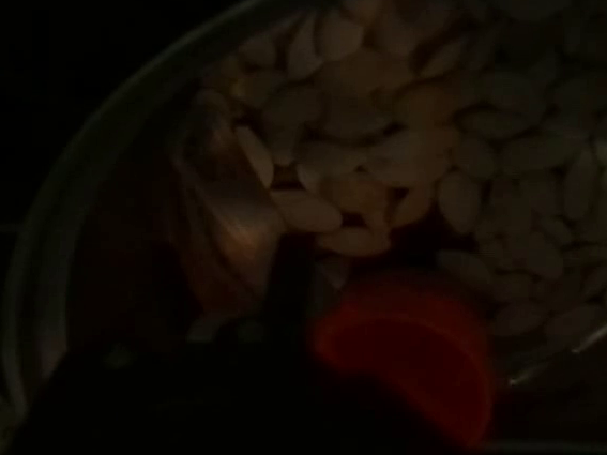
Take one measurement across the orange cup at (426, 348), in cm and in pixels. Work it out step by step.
Physical span ≈ 5.0 cm
Edge pixels: (339, 297), (496, 390)
Apparent span = √((496 − 339)² + (390 − 297)²) = 182 px
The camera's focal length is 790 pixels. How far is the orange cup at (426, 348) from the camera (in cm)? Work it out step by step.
Depth = focal length × physical span / apparent span = 790 × 5.0 / 182 = 21.7 cm
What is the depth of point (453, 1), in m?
0.183
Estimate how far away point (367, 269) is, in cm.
24.0
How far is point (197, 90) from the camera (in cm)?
20.8
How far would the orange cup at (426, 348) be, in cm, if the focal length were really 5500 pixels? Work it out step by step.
Depth = focal length × physical span / apparent span = 5500 × 5.0 / 182 = 151.1 cm
